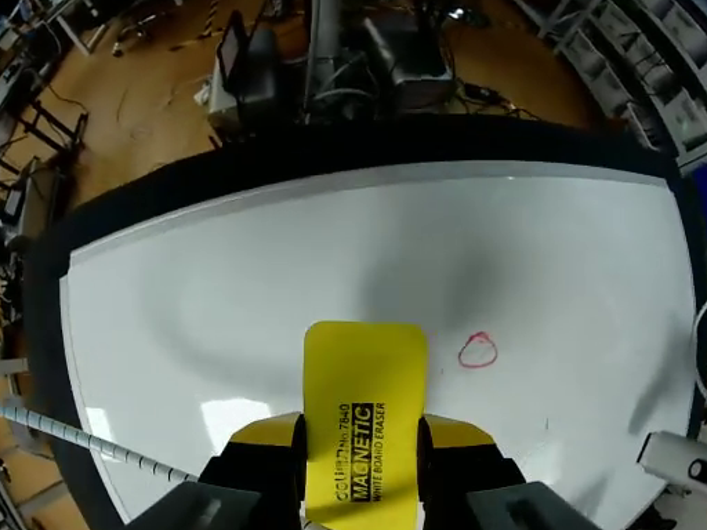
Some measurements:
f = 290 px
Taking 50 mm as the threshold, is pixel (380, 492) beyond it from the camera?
Yep
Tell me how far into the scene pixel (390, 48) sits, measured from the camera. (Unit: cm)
Roughly 79.3 cm
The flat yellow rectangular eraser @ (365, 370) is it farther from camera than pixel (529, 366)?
Nope
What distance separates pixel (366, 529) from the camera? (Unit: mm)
Roughly 78 mm
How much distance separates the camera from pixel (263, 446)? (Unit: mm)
Roughly 71 mm
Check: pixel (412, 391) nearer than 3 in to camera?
Nope
